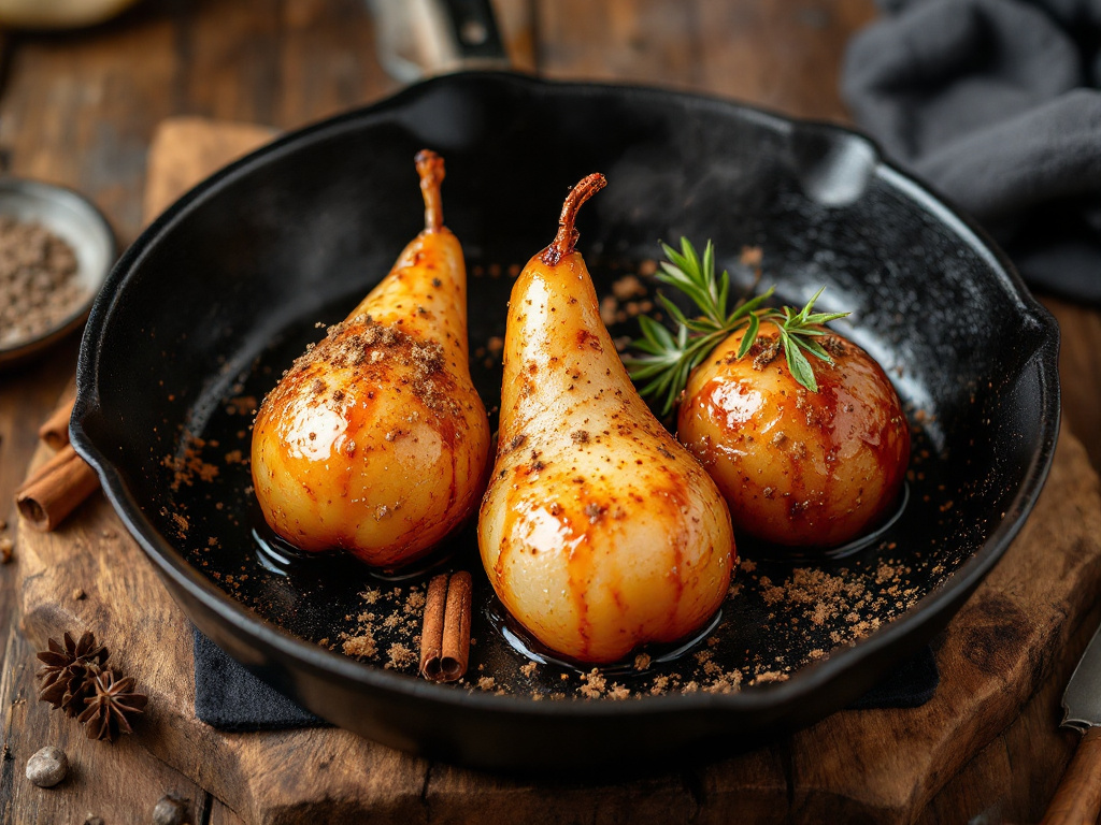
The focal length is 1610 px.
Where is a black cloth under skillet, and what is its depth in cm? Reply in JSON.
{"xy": [276, 713], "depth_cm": 40.1}
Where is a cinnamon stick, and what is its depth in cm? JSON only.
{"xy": [446, 628], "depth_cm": 40.5}
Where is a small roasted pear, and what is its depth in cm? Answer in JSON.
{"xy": [594, 482], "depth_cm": 38.7}
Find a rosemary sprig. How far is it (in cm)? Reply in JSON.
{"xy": [716, 328], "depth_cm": 45.3}
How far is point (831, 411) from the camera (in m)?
0.414
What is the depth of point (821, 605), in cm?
41.9
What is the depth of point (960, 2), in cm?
59.7
